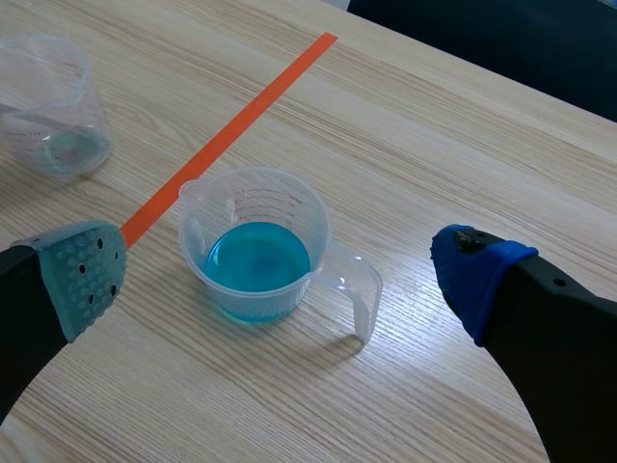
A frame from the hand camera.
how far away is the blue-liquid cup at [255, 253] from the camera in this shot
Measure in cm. 29.1 cm
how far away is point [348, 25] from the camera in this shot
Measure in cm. 51.5 cm
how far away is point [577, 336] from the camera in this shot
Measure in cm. 6.6 cm
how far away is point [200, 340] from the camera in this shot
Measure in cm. 28.0 cm
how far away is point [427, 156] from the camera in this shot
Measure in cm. 40.5 cm
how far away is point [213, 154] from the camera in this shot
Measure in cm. 37.3 cm
